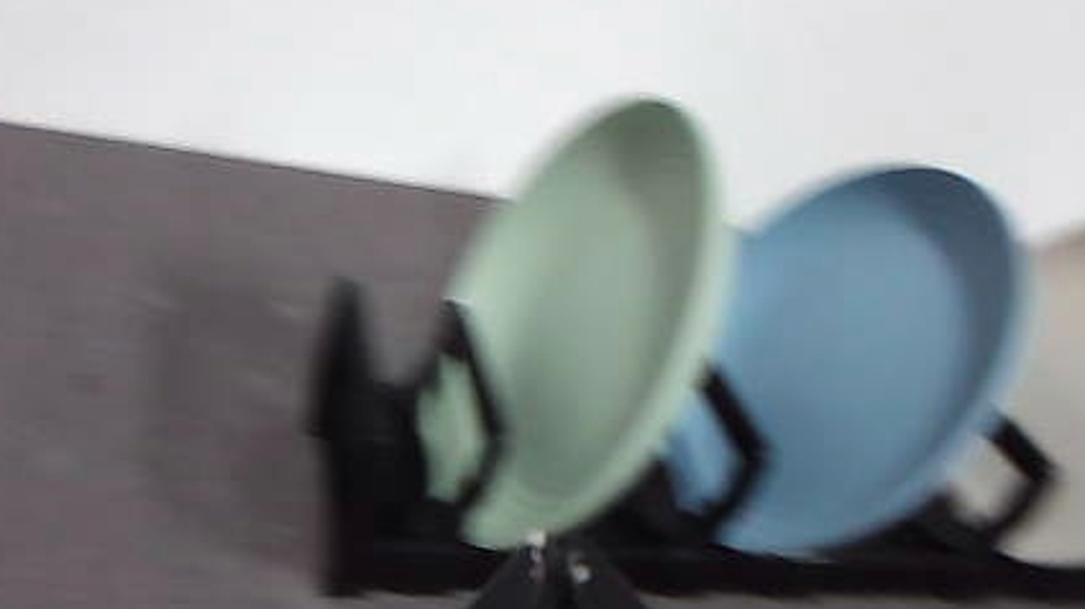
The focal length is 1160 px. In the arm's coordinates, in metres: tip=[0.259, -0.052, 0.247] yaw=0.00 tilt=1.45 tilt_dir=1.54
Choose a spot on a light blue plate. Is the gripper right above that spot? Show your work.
Light blue plate: pixel (876, 323)
Going straight down, the gripper lands: below the image
Gap right in the image ≈ 0.180 m
Gap up in the image ≈ 0.370 m
Image right, in the arm's axes = (cos(yaw), sin(yaw)) = (cos(0.00), sin(0.00)) = (1.000, 0.000)
Image up, in the arm's axes = (-sin(yaw), cos(yaw)) = (0.000, 1.000)
Move = gap right * image right + gap up * image up = 0.180 * (1.000, 0.000) + 0.370 * (0.000, 1.000) = (0.180, 0.370) m
Target = tip + move = (0.259, -0.052) + (0.180, 0.370) = (0.439, 0.318) m
Length of the move = sqrt(0.180^2 + 0.370^2) = 0.411 m
Lined up (within 0.02 m)? 0.411 >= 0.02, so no
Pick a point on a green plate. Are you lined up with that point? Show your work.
Green plate: pixel (592, 280)
Going straight down, the gripper lands: below the image
Gap right in the image ≈ 0.046 m
Gap up in the image ≈ 0.354 m
Image right, in the arm's axes = (cos(yaw), sin(yaw)) = (cos(0.00), sin(0.00)) = (1.000, 0.000)
Image up, in the arm's axes = (-sin(yaw), cos(yaw)) = (0.000, 1.000)
Move = gap right * image right + gap up * image up = 0.046 * (1.000, 0.000) + 0.354 * (0.000, 1.000) = (0.046, 0.354) m
Target = tip + move = (0.259, -0.052) + (0.046, 0.354) = (0.305, 0.302) m
Length of the move = sqrt(0.046^2 + 0.354^2) = 0.357 m
Lined up (within 0.02 m)? 0.357 >= 0.02, so no
